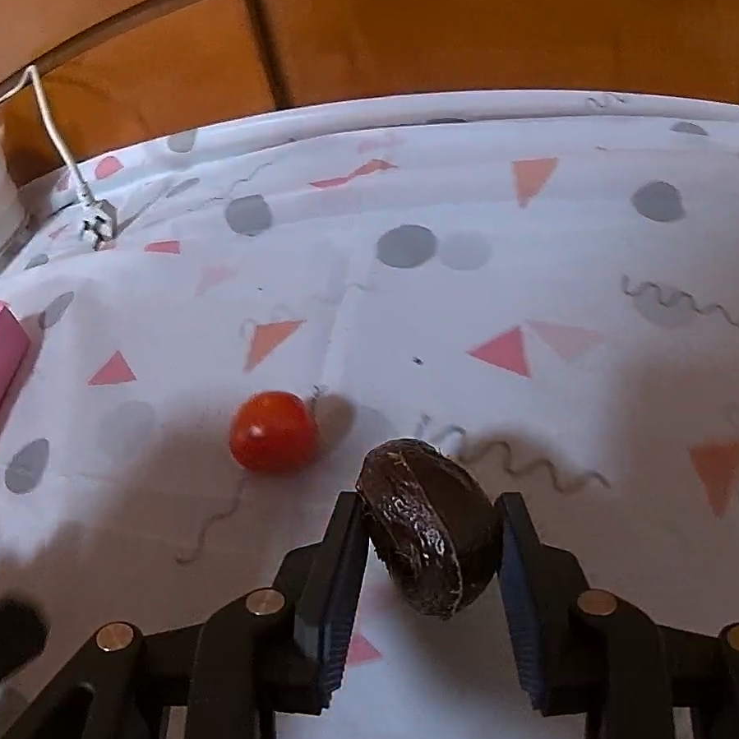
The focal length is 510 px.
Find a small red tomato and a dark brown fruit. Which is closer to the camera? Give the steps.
Small red tomato: at (273, 433), depth ≈ 15.8 cm
Dark brown fruit: at (429, 530), depth ≈ 9.9 cm
Compare the depths: 9.9 < 15.8
Answer: dark brown fruit
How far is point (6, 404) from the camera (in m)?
0.205
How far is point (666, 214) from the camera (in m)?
0.243
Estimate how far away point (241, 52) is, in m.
0.325
